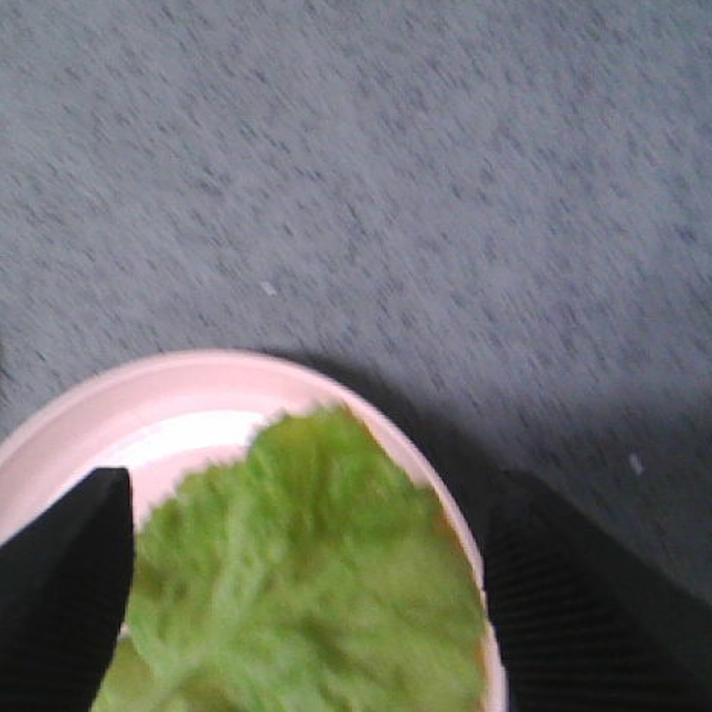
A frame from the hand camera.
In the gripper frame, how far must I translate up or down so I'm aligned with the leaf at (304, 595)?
It's 8.3cm down in the gripper's frame.
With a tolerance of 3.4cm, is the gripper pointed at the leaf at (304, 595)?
no
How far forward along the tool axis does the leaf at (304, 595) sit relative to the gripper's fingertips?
About 8.3cm, forward only.
